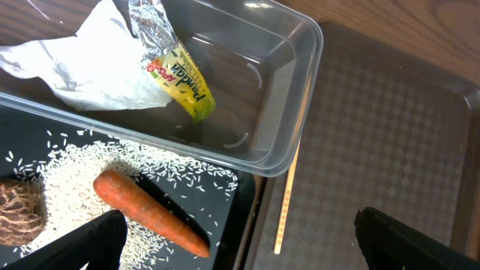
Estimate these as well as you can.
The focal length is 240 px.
<question>Does the white napkin at [85, 64] lie left or right of the jaws?</question>
<answer>Confirmed: left.</answer>
<question>Moving forward 9 cm along where it's aimed, does the hand stay short of the white napkin at [85, 64]? True or false?</question>
<answer>true</answer>
<question>Is the black tray at [24, 136] less than 50 cm away from the gripper tips or not? True or false?</question>
<answer>true</answer>
<question>If I'm looking through this camera, how far away is the orange carrot at [127, 198]? I need it in centimetres.</question>
<answer>About 22.2 cm from the camera.</answer>
<question>sideways move needed to align with the orange carrot at [127, 198]? I need it in centimetres.</question>
<answer>Roughly 10.4 cm left for the orange carrot at [127, 198].</answer>
